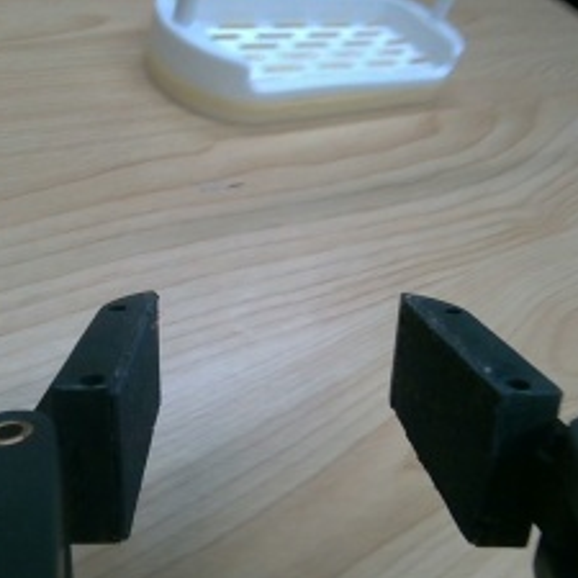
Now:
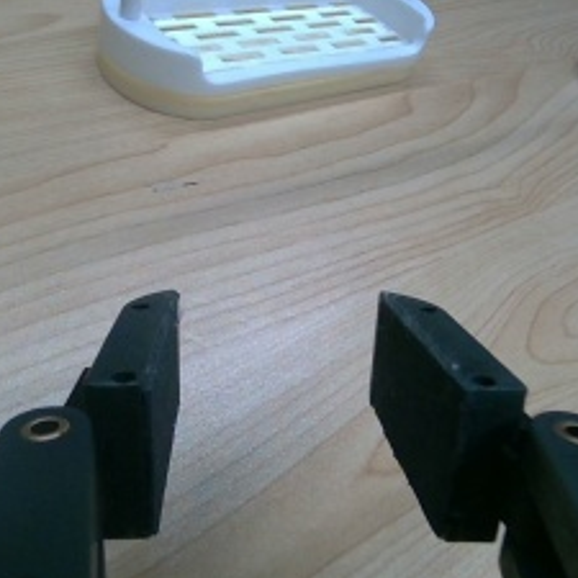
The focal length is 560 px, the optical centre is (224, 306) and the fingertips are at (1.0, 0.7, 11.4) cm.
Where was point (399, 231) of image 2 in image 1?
[430, 243]
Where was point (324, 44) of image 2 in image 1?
[359, 62]
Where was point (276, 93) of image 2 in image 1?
[314, 105]
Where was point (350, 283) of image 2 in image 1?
[386, 289]
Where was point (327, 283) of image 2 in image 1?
[365, 288]
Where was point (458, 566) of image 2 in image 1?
[485, 567]
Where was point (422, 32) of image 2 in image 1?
[450, 56]
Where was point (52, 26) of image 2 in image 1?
[102, 27]
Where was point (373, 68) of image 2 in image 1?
[404, 87]
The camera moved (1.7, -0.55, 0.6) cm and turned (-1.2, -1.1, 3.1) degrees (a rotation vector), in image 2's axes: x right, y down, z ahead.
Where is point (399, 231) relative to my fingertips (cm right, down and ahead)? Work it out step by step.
Same point in image 1: (430, 243)
Lens distortion: small
With the camera's turn undone = (430, 243) rotated by (1.2, 1.1, -3.1) degrees = (439, 219)
Shift in x = 439 - 399 = 40 px
Pixels from centre = 439 - 224 = 215 px
Depth = (focal length × move right - pixels from centre × move ahead) / shift = (560 × 1.7 - 215 × 0.6) / 40 = (952 - 129) / 40 = 823 / 40 = 20.6 cm
Right of the camera = (x - centre x) × depth / focal length = (399 - 224) × 20.6 / 560 = 6.4 cm
Down from the camera = (y - centre y) × depth / focal length = (231 - 306) × 20.6 / 560 = -2.8 cm
Offset = (right, down, depth) - fingertips = (6.4, -2.8, 20.6) - (1.0, 0.7, 11.4) = (5.4, -3.5, 9.2) cm
Is that point where the fingertips would close? no
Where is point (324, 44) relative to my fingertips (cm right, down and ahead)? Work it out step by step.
Same point in image 1: (359, 62)
Lens distortion: small
With the camera's turn undone = (359, 62) rotated by (1.2, 1.1, -3.1) degrees = (358, 39)
Shift in x = 358 - 324 = 34 px
Pixels from centre = 358 - 224 = 134 px
Depth = (focal length × move right - pixels from centre × move ahead) / shift = (560 × 1.7 - 134 × 0.6) / 34 = (952 - 80.4) / 34 = 871.6 / 34 = 25.6 cm
Right of the camera = (x - centre x) × depth / focal length = (324 - 224) × 25.6 / 560 = 4.6 cm
Down from the camera = (y - centre y) × depth / focal length = (44 - 306) × 25.6 / 560 = -12.0 cm
Offset = (right, down, depth) - fingertips = (4.6, -12.0, 25.6) - (1.0, 0.7, 11.4) = (3.6, -12.7, 14.2) cm
Is that point where the fingertips would close? no
